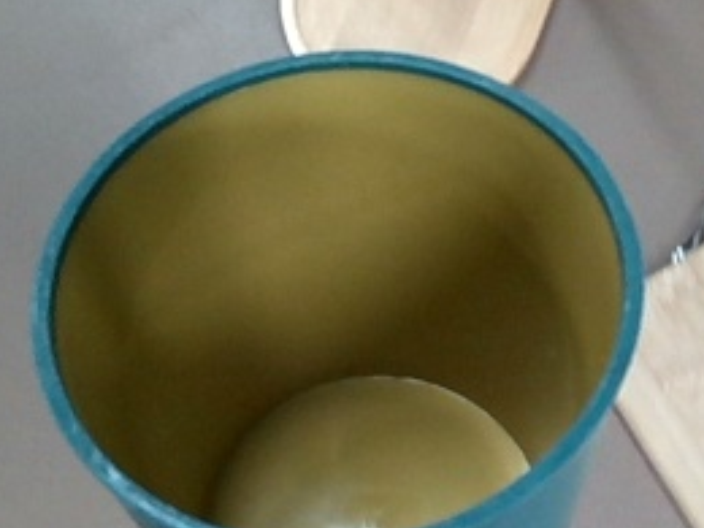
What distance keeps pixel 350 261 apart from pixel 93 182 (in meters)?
0.052

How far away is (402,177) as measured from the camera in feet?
0.549

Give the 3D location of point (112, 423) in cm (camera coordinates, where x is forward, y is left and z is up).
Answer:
(15.2, 3.5, -2.3)

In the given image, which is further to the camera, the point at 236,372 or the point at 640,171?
the point at 640,171

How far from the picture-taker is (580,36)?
558mm

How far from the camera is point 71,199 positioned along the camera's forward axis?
0.145 metres

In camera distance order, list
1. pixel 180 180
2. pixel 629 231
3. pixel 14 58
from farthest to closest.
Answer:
pixel 14 58 → pixel 180 180 → pixel 629 231

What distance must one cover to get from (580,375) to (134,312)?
6.9 cm

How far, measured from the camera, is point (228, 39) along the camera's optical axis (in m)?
0.572

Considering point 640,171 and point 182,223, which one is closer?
point 182,223

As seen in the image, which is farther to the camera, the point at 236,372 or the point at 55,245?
the point at 236,372

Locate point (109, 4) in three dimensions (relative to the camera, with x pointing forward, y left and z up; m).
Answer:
(0.582, 0.129, 0.138)

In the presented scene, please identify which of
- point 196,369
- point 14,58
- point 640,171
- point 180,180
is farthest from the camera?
point 14,58

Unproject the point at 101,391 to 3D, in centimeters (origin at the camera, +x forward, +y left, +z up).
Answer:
(15.1, 3.6, -1.8)

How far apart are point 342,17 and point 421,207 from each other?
40.7 centimetres

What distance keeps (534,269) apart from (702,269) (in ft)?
1.217

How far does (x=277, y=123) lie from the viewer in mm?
160

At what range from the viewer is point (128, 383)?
0.532 feet

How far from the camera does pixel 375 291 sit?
7.45 inches

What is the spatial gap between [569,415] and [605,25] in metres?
0.432

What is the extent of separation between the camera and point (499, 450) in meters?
0.196

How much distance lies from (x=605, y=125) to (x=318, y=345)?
0.382 metres

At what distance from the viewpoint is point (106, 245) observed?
152 mm
